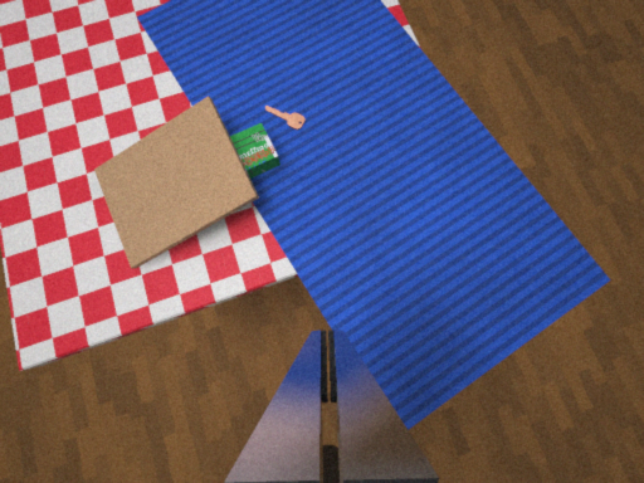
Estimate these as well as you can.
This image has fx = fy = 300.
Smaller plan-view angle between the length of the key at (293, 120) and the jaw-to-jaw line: 29°
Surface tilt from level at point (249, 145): 0°
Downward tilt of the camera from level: 79°
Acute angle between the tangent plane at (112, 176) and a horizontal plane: 13°
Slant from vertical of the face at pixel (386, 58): 90°
